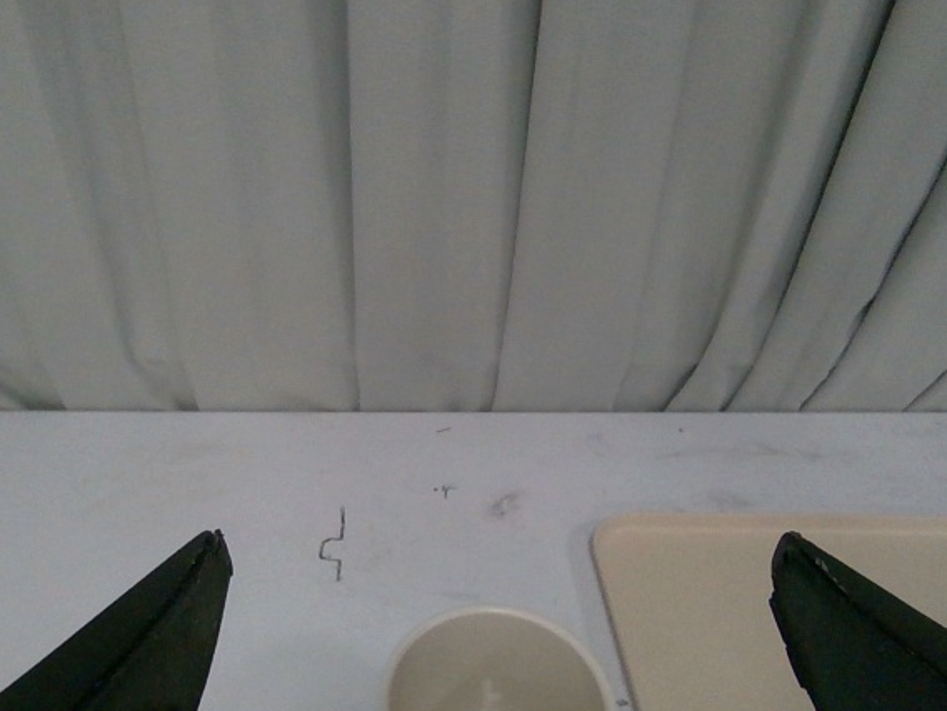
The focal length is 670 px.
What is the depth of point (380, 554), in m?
0.454
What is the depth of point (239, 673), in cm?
37.3
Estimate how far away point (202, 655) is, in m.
0.091
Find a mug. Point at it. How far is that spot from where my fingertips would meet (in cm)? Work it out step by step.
Where the fingertips would meet: at (484, 537), depth: about 10.2 cm
Mug: at (497, 703), depth: about 33.6 cm
Ahead = object depth - fingertip depth = 33.6 - 10.2 = 23.4 cm
Right of the fingertips: about 2.7 cm
Down from the fingertips: about 13.4 cm
Distance = sqrt(ahead^2 + right^2 + down^2) = sqrt(23.4^2 + 2.7^2 + 13.4^2) = 27.1 cm
